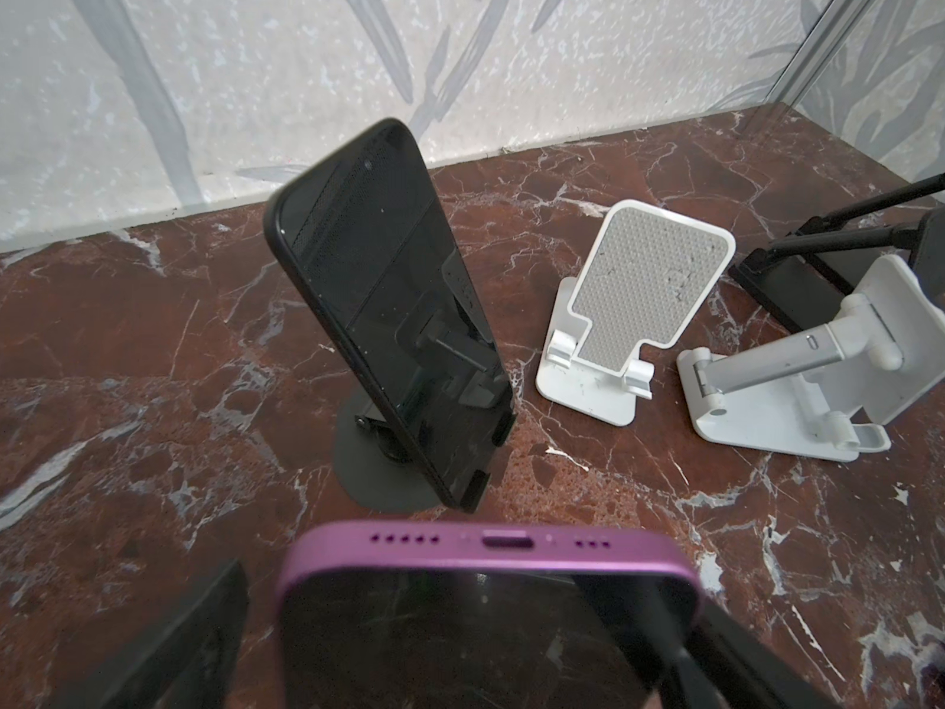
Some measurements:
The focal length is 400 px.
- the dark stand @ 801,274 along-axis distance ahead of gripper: 28.3 cm
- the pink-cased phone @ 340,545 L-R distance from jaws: 1.5 cm to the left
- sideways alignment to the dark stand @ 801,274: 32.1 cm to the right
